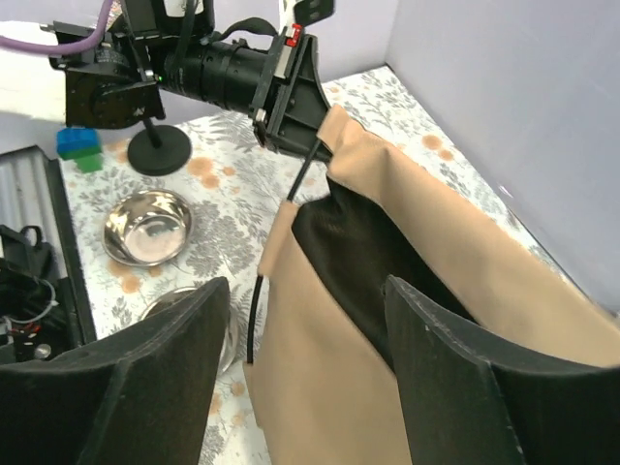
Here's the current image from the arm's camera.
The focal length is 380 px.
- For my lab report, what is the width of the steel bowl @ (147, 228) in centimeters?
= 12.9
- At what distance from the camera does the steel bowl @ (147, 228) appear in centimeters?
= 61.8
